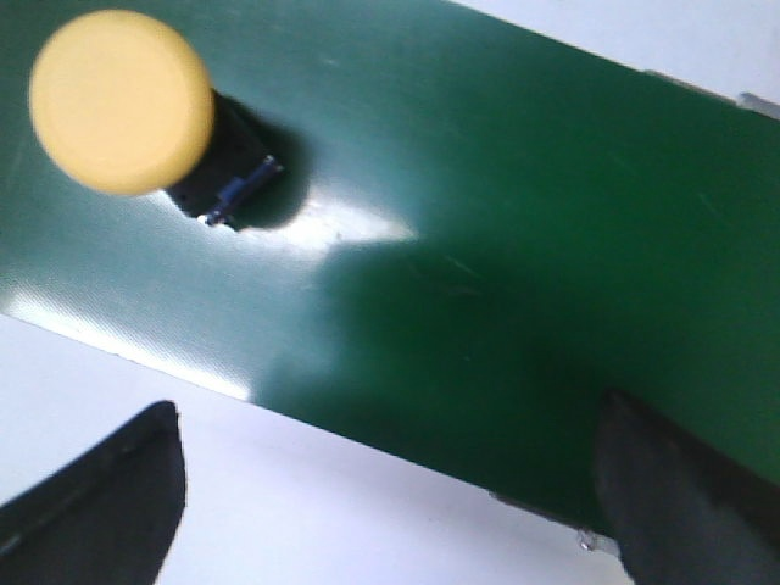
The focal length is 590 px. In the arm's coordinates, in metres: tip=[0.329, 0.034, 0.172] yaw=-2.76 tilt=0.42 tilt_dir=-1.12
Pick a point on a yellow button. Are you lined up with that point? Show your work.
Yellow button: pixel (120, 88)
Where the gripper would land: (401, 385)
Error right in the image ~ -0.062 m
Error up in the image ~ 0.078 m
Image right, in the arm's axes = (cos(yaw), sin(yaw)) = (cos(-2.76), sin(-2.76)) = (-0.928, -0.372)
Image up, in the arm's axes = (-sin(yaw), cos(yaw)) = (0.372, -0.928)
Move = error right * image right + error up * image up = -0.062 * (-0.928, -0.372) + 0.078 * (0.372, -0.928) = (0.087, -0.049) m
Goal = tip + move = (0.329, 0.034) + (0.087, -0.049) = (0.416, -0.015) m
Length of the move = sqrt(0.087**2 + (-0.049)**2) = 0.100 m
Lined up (within 0.02 m)? 0.100 >= 0.02, so no
